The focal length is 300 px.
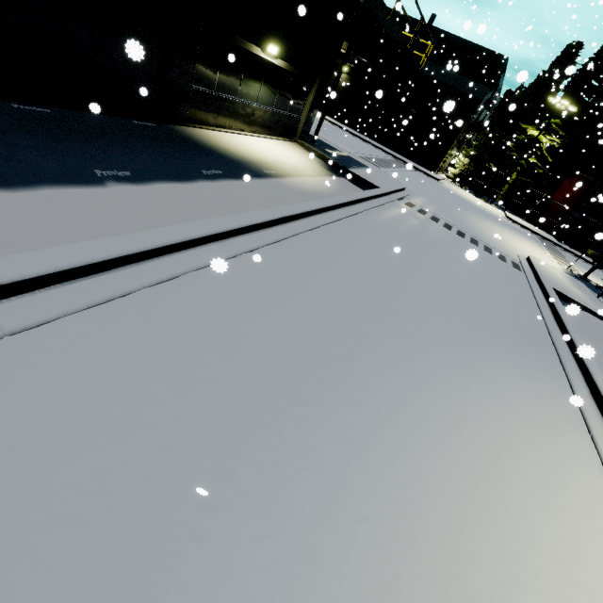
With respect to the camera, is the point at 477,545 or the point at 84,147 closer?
the point at 477,545

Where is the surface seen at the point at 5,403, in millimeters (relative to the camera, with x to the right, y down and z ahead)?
(-2229, 769, 2268)

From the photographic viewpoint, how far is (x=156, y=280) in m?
3.82

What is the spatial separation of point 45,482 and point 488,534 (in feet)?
12.7

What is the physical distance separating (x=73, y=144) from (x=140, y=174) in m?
1.18

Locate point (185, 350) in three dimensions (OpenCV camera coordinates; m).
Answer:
(-1.26, 0.52, 3.26)

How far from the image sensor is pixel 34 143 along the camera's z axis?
509 cm

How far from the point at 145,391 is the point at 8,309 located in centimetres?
146

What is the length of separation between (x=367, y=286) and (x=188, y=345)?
3942 mm

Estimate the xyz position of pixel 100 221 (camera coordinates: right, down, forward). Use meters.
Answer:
(-3.14, -1.24, 4.71)

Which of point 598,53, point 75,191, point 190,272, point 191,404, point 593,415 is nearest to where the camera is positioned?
point 191,404

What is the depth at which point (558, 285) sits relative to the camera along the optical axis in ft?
42.2

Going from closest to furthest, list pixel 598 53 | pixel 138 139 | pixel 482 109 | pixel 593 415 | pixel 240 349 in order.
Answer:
pixel 240 349, pixel 593 415, pixel 138 139, pixel 598 53, pixel 482 109

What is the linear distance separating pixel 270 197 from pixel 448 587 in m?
8.38

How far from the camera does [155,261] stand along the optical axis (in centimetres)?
406

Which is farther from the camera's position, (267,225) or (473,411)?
(267,225)

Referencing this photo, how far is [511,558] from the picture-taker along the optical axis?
2.91 m

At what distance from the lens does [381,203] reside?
1227 cm

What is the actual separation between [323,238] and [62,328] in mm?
5457

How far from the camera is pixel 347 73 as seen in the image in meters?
34.5

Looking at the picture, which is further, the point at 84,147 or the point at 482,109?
the point at 482,109

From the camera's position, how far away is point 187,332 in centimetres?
345

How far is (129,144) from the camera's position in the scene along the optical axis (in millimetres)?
6672
